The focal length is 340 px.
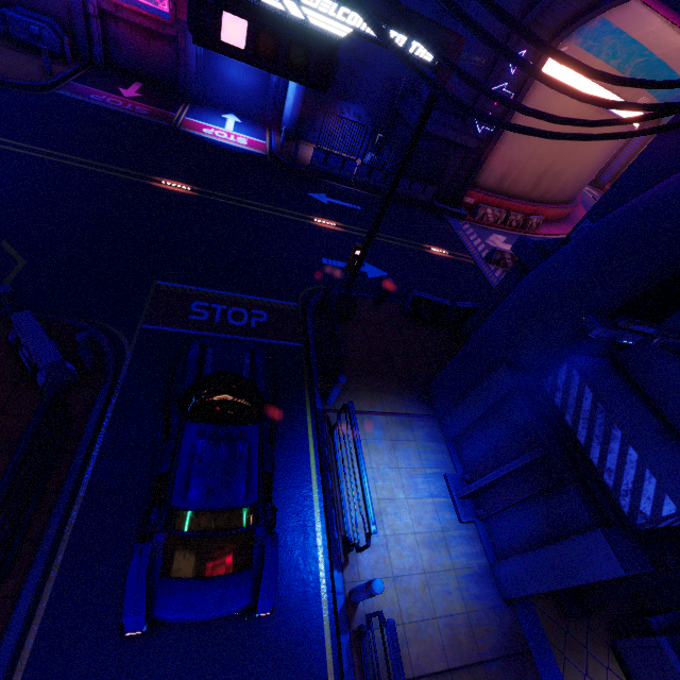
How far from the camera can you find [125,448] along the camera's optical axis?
21.8 feet

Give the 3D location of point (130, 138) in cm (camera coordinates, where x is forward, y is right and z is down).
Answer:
(1480, -914, -877)

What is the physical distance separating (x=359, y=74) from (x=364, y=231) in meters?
10.4

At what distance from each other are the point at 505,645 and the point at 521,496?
2.67 m

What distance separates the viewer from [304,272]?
12477 mm

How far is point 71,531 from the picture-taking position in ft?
18.2

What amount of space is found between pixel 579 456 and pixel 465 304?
7192 mm

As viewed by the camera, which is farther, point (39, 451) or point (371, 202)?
point (371, 202)

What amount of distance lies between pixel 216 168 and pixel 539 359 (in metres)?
15.4

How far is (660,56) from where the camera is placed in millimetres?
17953

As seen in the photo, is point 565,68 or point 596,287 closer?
point 596,287

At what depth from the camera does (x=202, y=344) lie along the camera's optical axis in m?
7.57

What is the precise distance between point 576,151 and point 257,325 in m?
26.4

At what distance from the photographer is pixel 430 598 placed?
6.48 m

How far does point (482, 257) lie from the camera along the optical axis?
61.7 feet

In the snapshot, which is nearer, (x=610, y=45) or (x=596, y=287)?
(x=596, y=287)

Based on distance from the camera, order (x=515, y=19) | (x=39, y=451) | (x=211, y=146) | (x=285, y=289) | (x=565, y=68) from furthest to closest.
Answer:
(x=565, y=68) → (x=211, y=146) → (x=285, y=289) → (x=39, y=451) → (x=515, y=19)

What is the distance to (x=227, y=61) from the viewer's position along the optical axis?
20094 mm

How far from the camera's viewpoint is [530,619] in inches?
268

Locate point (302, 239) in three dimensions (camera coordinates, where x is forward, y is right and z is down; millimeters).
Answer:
(13953, -1548, -4121)

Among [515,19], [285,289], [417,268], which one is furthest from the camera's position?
[417,268]

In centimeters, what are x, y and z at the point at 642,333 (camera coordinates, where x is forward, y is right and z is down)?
(377, 335, -8)

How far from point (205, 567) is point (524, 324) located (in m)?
7.16
